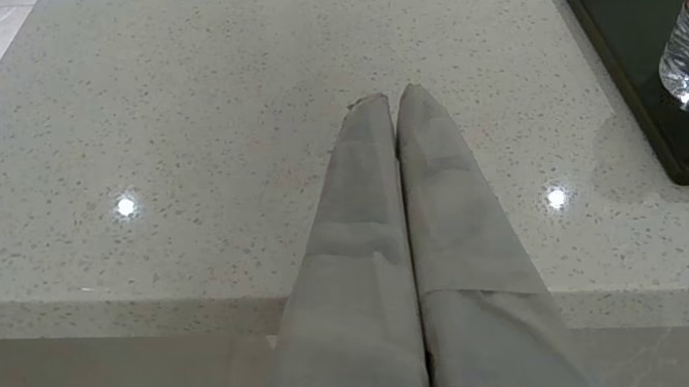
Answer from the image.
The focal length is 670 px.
**How do point (670, 364) and point (114, 81) compare, which is closer to the camera?
(A) point (114, 81) (B) point (670, 364)**
A

**Between point (579, 29) and point (239, 170), which is further from where the shot was taken?
(A) point (579, 29) (B) point (239, 170)**
A

**Does point (271, 139) fall at a range of less than 20 centimetres from the camera?
(A) Yes (B) No**
B

**Any idea how far point (271, 139) is from point (554, 175)?
(A) 18.7 centimetres (B) 11.5 centimetres**
A

**Along the viewing direction, how far away is point (554, 175)?
(A) 19.7 centimetres (B) 42.9 centimetres**
B

